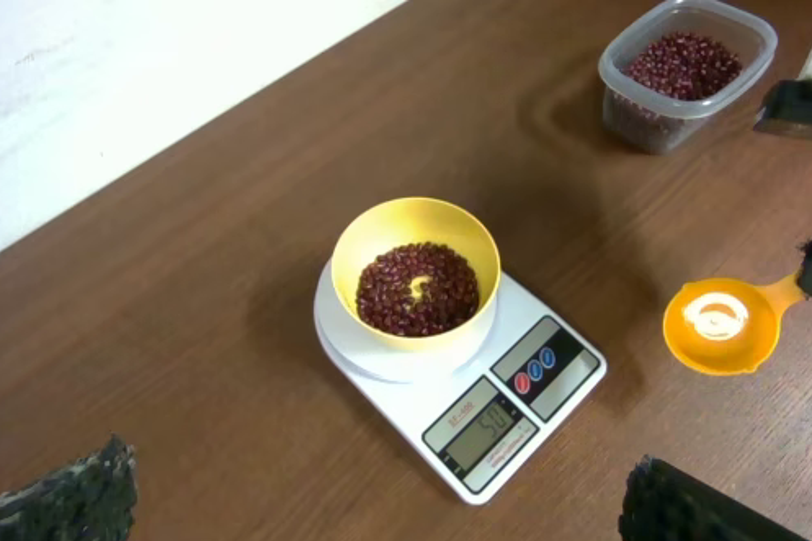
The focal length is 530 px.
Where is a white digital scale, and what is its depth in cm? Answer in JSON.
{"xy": [476, 399], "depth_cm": 39.0}
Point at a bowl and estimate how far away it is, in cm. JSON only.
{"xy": [414, 219], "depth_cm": 41.7}
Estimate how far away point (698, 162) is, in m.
0.516
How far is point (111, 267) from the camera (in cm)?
50.2
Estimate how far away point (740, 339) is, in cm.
34.3
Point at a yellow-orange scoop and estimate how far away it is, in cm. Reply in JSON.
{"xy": [722, 319], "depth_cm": 34.8}
